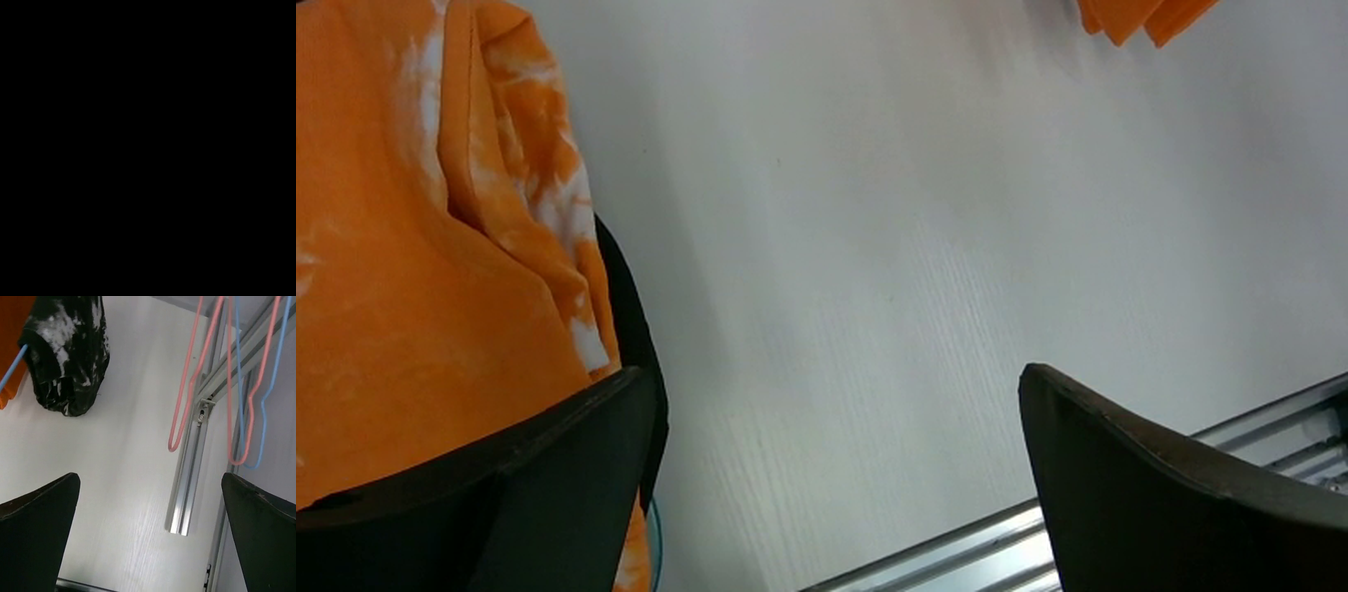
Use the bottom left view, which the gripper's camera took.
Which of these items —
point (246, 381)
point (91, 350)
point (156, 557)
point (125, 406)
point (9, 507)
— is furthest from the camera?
point (246, 381)

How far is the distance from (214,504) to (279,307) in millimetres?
406

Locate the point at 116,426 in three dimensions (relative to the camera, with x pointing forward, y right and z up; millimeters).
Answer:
(556, -72, 40)

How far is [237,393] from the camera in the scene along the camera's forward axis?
619 millimetres

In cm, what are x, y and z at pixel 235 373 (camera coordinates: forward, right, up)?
(40.4, 14.8, 12.0)

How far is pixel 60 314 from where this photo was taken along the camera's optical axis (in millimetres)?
272

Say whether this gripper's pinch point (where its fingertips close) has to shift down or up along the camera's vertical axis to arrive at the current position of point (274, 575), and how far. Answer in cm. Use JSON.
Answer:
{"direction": "down", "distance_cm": 2.7}

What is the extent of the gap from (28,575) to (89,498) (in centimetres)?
43.6

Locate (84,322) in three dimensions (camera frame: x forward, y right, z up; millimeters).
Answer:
(317, -83, 159)

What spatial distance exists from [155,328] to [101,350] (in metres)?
0.21

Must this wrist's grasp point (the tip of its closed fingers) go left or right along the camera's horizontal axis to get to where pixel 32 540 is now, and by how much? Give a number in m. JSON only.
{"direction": "left", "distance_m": 0.046}

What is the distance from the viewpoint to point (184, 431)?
576mm

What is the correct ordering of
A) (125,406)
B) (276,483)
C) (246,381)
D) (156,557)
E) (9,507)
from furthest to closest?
(246,381) > (125,406) > (156,557) > (276,483) > (9,507)

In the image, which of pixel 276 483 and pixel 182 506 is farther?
pixel 182 506

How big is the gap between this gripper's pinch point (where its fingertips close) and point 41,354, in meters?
0.19

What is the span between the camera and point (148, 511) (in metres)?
0.53

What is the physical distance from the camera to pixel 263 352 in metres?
0.33

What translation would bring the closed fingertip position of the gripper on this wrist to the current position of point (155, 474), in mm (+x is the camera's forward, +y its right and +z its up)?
(396, 15, -46)

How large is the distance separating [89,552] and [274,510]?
48.0 centimetres

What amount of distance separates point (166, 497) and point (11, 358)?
404mm

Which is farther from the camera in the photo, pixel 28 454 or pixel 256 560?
pixel 28 454

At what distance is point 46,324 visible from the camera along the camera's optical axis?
25.6 centimetres

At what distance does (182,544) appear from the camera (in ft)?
1.71

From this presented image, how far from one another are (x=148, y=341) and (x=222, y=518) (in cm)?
46.9

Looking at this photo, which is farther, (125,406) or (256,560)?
(125,406)

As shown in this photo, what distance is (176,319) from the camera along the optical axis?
0.64 m

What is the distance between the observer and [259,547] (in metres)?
0.10
